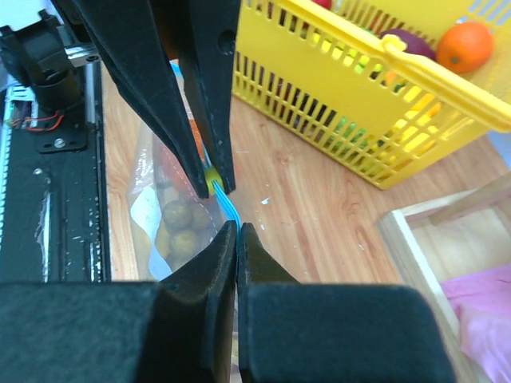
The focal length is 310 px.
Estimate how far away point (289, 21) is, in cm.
36.1
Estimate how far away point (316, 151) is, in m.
0.53
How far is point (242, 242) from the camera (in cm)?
11.4
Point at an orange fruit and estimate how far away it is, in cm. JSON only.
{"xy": [465, 47], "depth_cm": 47.0}
